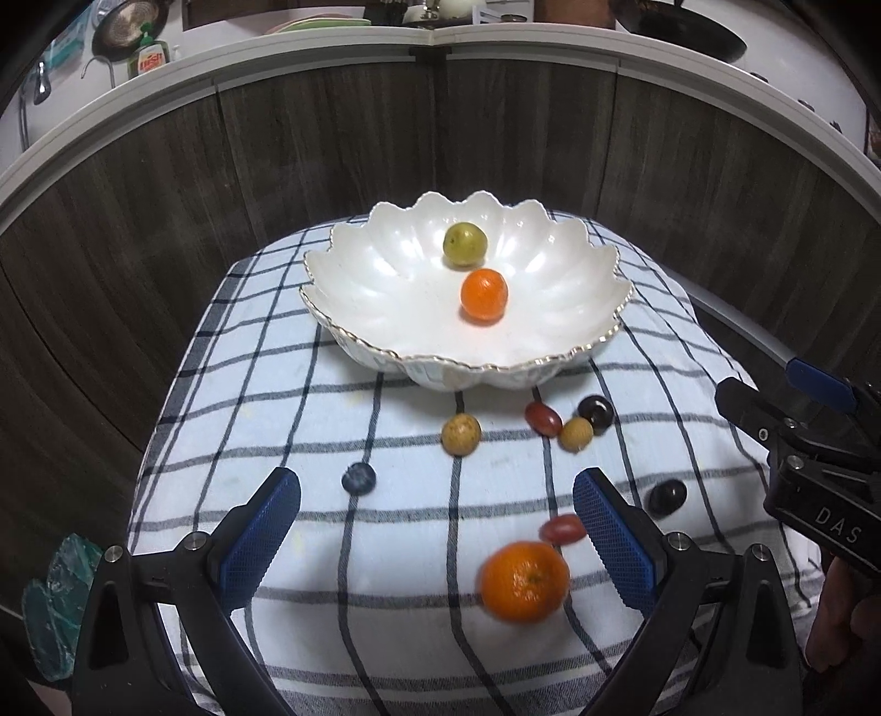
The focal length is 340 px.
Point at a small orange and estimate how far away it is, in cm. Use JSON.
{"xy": [484, 295], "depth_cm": 27.3}
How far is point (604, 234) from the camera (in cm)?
42.1
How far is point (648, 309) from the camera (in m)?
0.31
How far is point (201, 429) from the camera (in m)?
0.23
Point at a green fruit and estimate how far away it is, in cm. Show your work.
Pixel: (466, 243)
Endpoints: (442, 246), (487, 246)
Apparent size = 487 - 442 = 45 px
True size ≈ 4.7 cm
Depth = focal length · true size / apparent size = 340 · 4.7 / 45 = 35.5 cm
